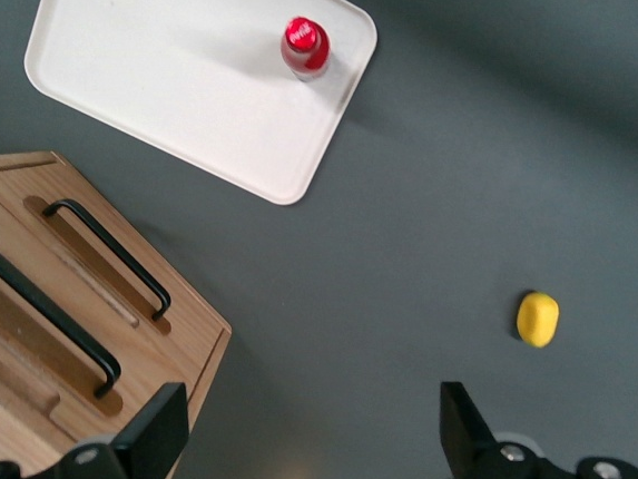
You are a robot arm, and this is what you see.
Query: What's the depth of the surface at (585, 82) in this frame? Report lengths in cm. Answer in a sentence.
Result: Measured from the camera, the surface at (585, 82) is 55.5 cm away.
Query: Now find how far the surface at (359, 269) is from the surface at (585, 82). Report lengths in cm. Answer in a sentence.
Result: The vector from the surface at (585, 82) to the surface at (359, 269) has a length of 39.5 cm.
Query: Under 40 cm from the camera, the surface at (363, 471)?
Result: Nope
